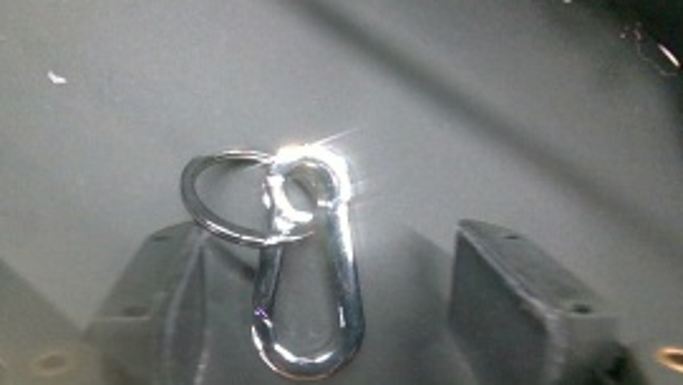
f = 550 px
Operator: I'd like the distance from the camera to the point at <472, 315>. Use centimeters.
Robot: ~9.1 cm
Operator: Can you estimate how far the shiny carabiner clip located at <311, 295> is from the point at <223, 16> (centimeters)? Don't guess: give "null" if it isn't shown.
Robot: ~6.7 cm
